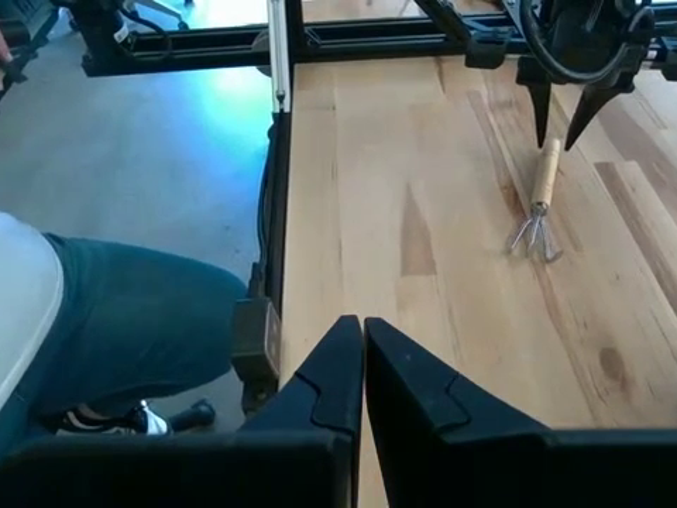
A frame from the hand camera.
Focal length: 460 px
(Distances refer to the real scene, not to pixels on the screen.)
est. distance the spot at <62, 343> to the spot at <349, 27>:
53.8 cm
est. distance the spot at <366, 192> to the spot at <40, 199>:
157.7 cm
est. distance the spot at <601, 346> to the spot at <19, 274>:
55.0 cm
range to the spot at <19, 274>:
46.5 cm
